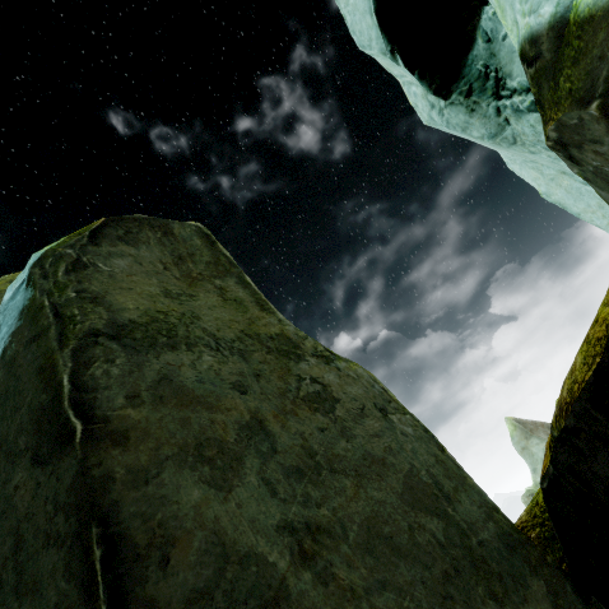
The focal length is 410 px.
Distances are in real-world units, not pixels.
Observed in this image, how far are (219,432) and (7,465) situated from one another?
23.7 inches

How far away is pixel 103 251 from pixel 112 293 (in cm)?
44

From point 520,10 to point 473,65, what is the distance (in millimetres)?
1608

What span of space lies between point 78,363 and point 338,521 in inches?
36.6

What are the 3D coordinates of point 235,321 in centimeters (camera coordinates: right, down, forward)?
(-31, 8, 187)

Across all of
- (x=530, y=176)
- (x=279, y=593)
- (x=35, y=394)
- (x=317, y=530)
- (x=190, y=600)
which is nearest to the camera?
(x=190, y=600)

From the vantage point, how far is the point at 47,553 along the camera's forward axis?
0.97m

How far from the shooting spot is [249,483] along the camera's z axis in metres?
1.14

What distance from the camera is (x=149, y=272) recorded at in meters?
2.12

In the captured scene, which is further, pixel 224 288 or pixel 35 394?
pixel 224 288

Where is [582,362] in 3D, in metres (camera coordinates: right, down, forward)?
(0.88, 0.19, 1.26)

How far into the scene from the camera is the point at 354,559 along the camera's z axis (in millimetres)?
1074

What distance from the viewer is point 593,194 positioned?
3.27 m

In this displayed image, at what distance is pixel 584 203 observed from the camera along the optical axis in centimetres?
344

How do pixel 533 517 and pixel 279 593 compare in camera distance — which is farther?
pixel 533 517

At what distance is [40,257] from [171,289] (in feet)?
2.02

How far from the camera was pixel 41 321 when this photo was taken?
1556 mm

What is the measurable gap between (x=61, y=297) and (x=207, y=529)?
1127 mm

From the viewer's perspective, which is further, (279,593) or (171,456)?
(171,456)

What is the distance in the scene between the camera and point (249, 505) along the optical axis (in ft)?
3.57

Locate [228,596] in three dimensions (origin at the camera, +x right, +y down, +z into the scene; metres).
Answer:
(-0.17, 0.66, 0.91)

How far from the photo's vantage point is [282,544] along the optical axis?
1.04m

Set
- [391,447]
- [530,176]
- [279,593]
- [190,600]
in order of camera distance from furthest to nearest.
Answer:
[530,176]
[391,447]
[279,593]
[190,600]
